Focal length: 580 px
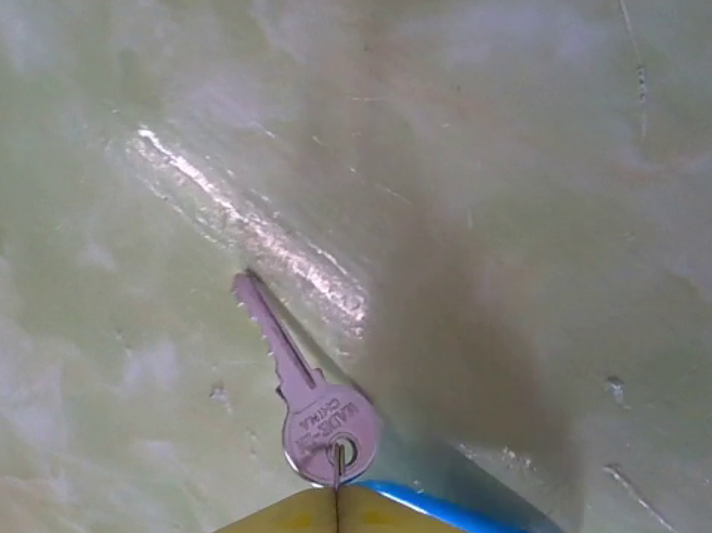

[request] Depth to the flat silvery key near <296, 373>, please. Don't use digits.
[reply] eleven centimetres
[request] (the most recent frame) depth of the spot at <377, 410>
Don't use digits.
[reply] eleven centimetres
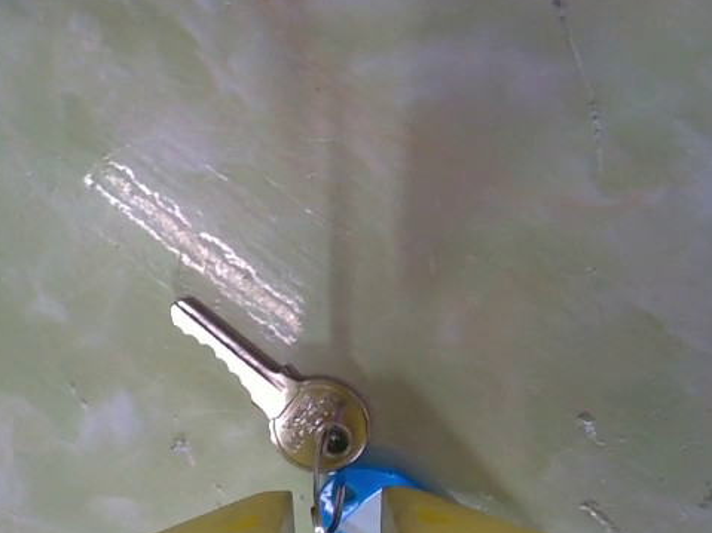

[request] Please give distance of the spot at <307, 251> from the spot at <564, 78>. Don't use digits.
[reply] five centimetres
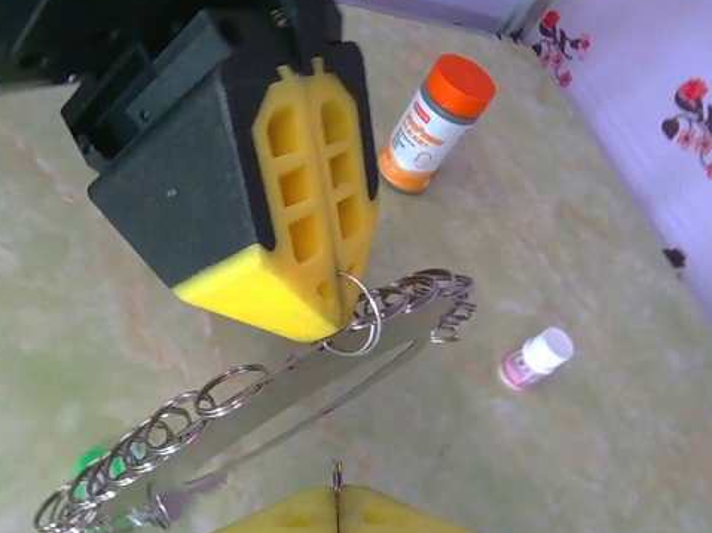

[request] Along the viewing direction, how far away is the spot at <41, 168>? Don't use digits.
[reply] thirty-seven centimetres
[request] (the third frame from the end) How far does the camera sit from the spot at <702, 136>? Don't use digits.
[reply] eight centimetres
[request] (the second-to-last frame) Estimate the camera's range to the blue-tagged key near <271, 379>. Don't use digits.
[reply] ten centimetres
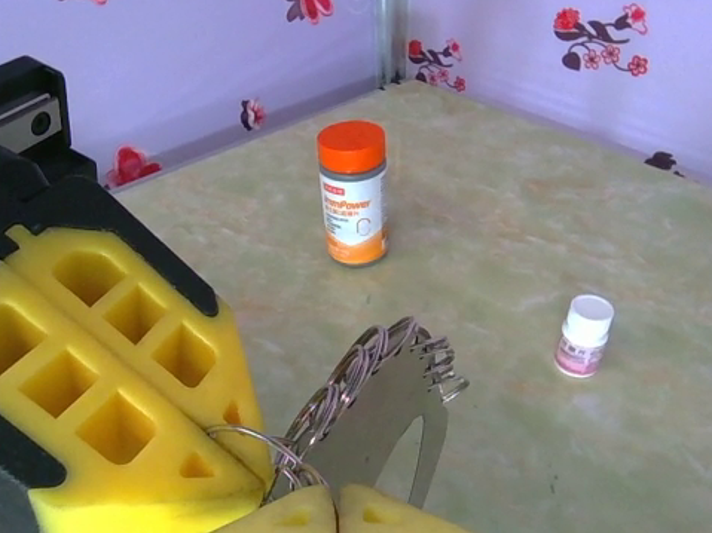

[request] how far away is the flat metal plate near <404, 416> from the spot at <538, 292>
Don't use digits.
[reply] thirty-three centimetres
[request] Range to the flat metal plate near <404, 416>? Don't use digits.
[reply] fifteen centimetres
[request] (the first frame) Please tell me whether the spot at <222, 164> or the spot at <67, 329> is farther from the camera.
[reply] the spot at <67, 329>
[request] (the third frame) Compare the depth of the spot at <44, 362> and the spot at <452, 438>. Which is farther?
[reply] the spot at <452, 438>
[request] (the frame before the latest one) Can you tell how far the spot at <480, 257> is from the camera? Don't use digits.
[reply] fifty-one centimetres
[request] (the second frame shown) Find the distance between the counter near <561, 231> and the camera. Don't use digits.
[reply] nine centimetres
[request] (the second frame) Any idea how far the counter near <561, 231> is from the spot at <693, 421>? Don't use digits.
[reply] four centimetres
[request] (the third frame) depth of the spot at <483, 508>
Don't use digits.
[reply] thirty-seven centimetres
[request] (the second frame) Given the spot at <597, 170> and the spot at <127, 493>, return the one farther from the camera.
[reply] the spot at <127, 493>
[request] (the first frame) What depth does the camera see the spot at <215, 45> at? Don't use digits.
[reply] ten centimetres
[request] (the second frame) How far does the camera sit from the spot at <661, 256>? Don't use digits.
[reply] eight centimetres
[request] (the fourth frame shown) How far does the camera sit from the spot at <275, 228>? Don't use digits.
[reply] fifty-four centimetres
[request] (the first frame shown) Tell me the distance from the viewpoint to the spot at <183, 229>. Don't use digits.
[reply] eleven centimetres
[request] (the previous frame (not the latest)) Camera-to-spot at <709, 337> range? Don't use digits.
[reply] fifty-eight centimetres
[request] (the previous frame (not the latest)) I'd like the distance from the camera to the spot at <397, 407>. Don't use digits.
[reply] thirty-eight centimetres
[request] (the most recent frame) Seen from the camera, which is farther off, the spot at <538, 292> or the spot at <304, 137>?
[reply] the spot at <304, 137>
